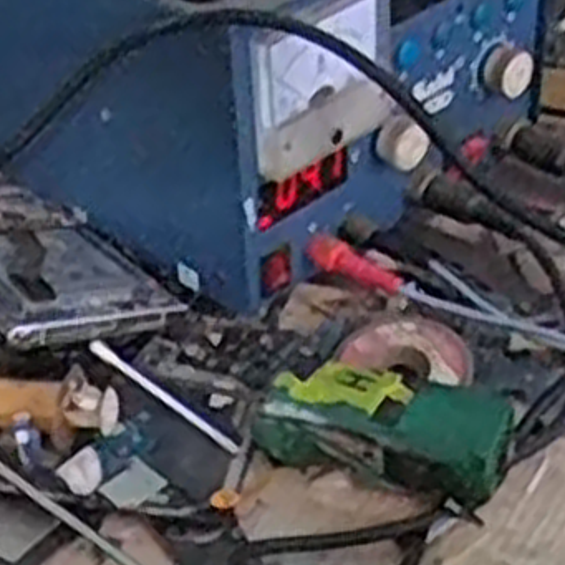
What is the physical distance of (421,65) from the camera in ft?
1.757

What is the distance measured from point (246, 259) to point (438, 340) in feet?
0.266

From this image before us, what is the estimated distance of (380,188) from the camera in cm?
53.5

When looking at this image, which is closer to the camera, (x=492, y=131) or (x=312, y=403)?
(x=312, y=403)

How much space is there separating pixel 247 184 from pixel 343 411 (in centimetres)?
9.9

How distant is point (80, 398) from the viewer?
1.503 feet

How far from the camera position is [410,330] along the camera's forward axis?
502 millimetres

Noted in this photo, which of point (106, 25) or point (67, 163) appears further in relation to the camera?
point (67, 163)

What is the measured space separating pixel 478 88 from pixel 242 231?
0.439ft

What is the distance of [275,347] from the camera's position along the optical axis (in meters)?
0.512

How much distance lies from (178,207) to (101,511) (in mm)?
138

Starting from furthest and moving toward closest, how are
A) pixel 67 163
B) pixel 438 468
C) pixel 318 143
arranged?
pixel 67 163, pixel 318 143, pixel 438 468

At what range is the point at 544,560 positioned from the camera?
0.423 m

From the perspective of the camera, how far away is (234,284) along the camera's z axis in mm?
520

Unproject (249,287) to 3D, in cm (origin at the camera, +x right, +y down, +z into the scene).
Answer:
(-1.3, 0.2, 51.8)

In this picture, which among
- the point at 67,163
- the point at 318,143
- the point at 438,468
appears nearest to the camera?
the point at 438,468

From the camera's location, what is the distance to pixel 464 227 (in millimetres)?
555

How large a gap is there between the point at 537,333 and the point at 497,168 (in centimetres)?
11.1

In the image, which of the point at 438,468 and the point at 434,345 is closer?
the point at 438,468

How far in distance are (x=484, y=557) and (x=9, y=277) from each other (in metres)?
0.211

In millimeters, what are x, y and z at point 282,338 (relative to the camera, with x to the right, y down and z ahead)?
(0, 23, 517)

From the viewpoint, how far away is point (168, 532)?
441mm

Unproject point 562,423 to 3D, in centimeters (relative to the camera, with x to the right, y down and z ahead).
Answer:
(10.1, 5.1, 47.5)
